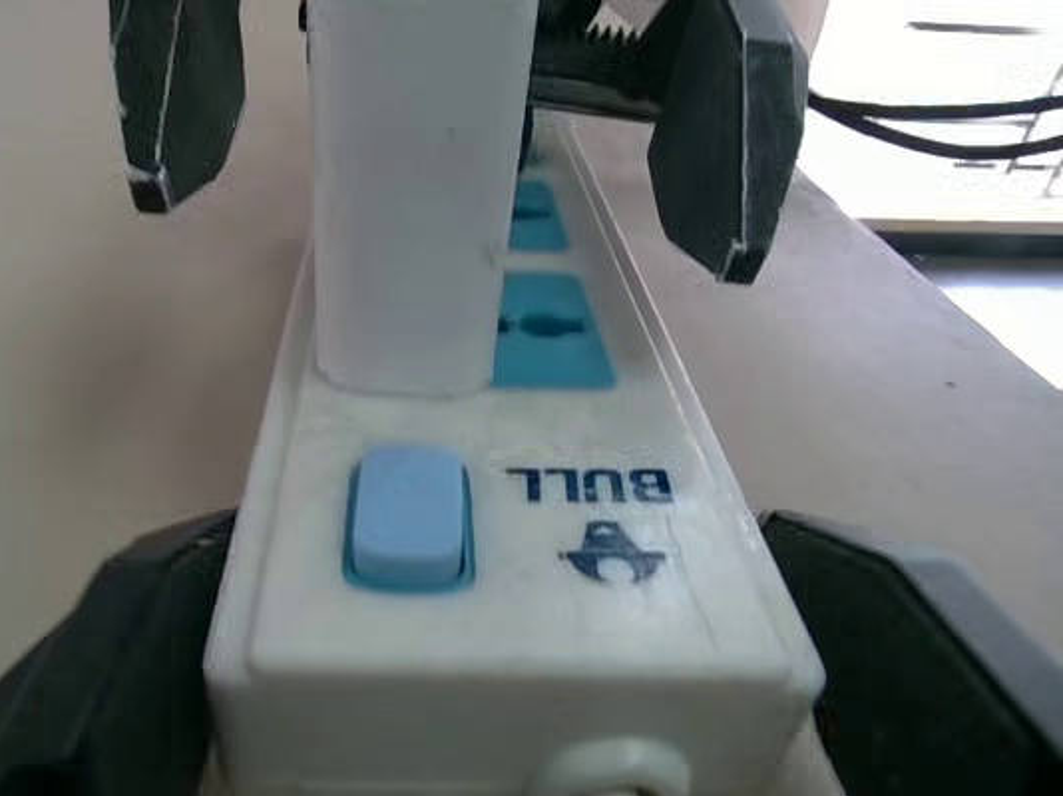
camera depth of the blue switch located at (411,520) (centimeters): 8
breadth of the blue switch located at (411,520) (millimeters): 13
